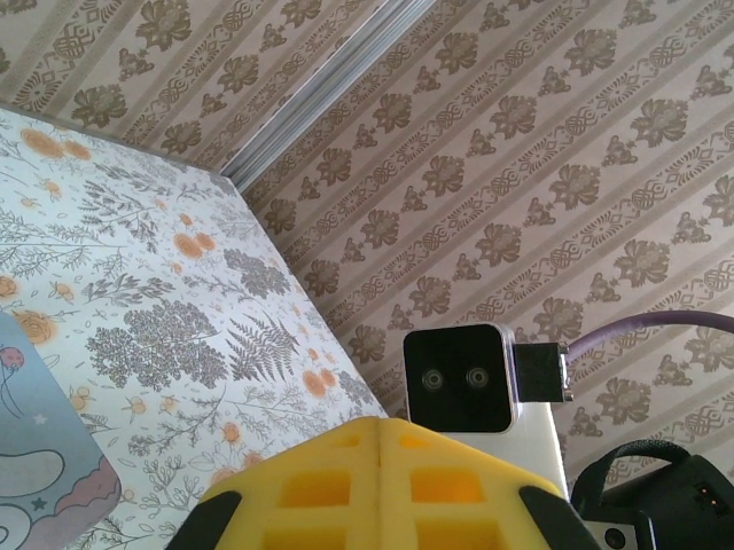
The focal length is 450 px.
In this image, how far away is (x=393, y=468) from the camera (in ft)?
0.230

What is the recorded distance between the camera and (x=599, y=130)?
63.4 cm

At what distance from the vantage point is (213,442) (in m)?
0.397

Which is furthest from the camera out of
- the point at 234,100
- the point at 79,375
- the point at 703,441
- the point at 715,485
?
the point at 234,100

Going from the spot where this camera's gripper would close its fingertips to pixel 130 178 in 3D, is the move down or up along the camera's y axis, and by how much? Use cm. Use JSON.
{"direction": "up", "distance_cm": 15.7}

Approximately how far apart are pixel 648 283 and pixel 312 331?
1.579 feet

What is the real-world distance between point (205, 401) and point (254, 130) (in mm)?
530

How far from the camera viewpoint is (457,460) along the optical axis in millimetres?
72

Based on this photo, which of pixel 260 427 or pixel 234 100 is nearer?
pixel 260 427

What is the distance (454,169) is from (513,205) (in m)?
0.109

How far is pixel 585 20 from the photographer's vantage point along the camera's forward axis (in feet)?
2.103

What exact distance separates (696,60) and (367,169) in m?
0.485

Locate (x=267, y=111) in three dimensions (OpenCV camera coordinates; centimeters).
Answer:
(-17.8, -28.3, 76.8)

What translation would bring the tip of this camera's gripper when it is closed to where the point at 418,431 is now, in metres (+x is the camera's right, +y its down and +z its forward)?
(0.007, -0.005, -0.010)

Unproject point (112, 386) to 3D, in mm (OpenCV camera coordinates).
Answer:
(-206, 89, 354)

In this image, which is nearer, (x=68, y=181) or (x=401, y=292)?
(x=68, y=181)

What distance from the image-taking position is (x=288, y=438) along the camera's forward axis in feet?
1.576

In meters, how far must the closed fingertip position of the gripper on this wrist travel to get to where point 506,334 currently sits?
0.098

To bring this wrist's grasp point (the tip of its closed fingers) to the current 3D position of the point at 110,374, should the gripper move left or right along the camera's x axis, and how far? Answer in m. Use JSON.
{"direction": "left", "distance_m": 0.213}

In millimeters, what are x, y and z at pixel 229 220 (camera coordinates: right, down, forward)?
(-220, -86, 696)

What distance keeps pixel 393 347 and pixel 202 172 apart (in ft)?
1.395

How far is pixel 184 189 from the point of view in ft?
2.109

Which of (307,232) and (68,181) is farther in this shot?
(307,232)

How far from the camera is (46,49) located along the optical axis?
1.551ft

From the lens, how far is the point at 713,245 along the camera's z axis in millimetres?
584

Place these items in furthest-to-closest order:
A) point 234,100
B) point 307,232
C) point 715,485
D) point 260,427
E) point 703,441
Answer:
point 307,232 > point 234,100 > point 703,441 > point 260,427 > point 715,485

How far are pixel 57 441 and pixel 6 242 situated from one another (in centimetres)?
22.5
